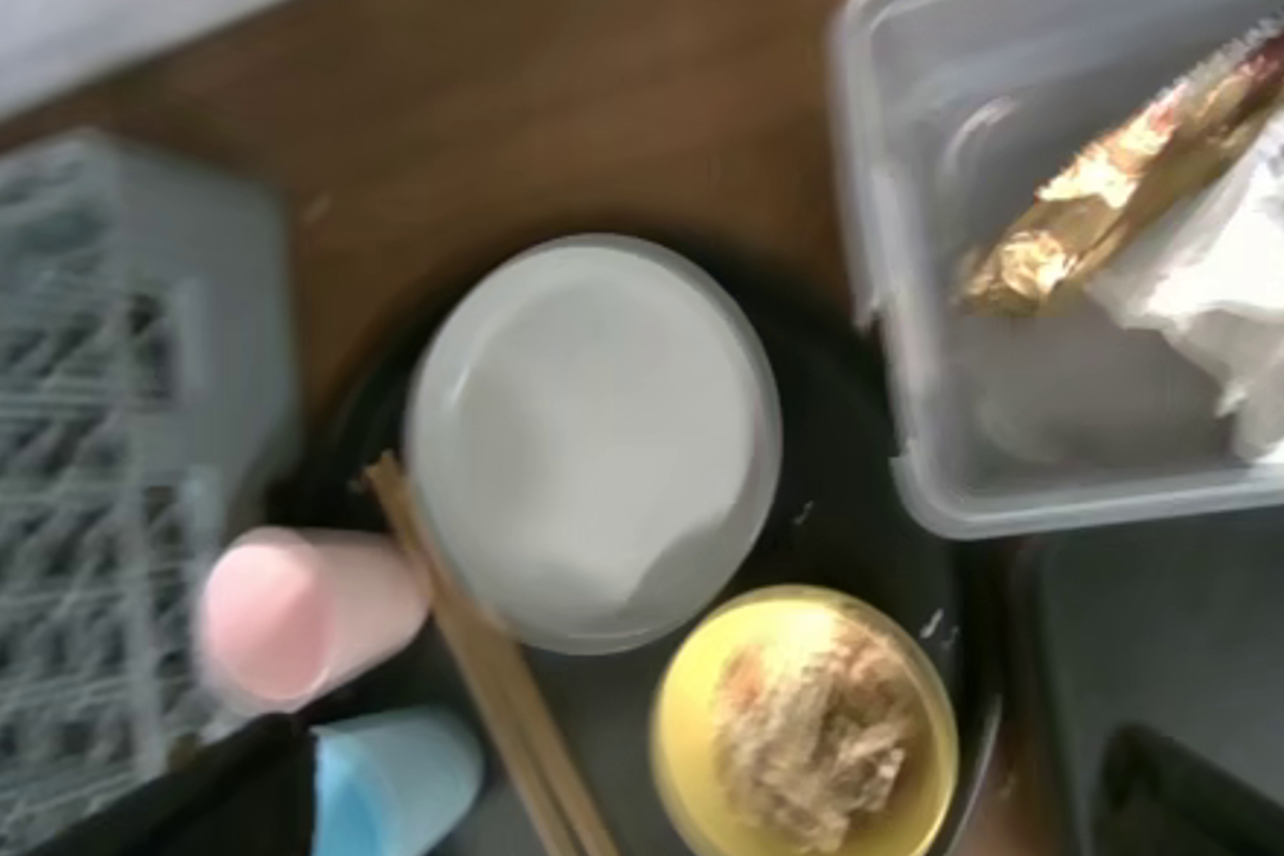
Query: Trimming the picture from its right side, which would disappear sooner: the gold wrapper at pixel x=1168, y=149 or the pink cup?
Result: the gold wrapper
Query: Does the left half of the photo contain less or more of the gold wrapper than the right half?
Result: less
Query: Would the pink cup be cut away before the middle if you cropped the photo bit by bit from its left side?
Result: yes
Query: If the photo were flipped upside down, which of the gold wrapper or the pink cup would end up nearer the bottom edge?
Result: the gold wrapper
